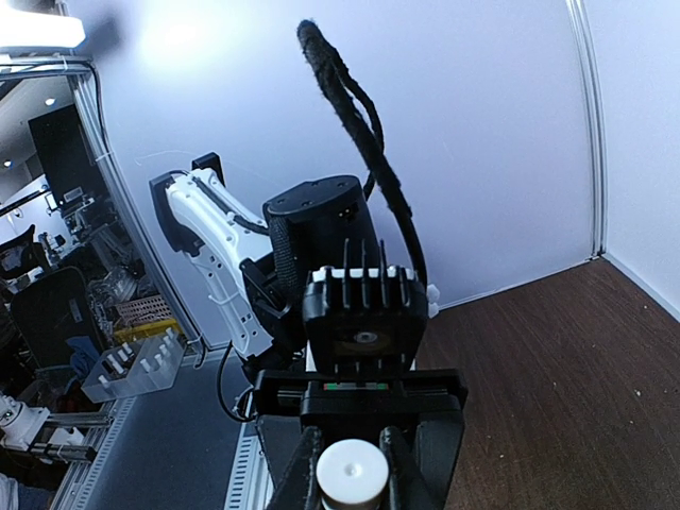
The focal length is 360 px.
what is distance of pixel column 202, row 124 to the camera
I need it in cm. 61.6 cm
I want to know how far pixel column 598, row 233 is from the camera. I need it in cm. 72.1 cm
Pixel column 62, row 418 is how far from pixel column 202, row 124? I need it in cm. 84.4 cm
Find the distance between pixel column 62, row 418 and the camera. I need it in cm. 68.7 cm
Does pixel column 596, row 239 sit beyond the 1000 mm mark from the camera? no
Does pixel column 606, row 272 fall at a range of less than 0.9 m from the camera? yes
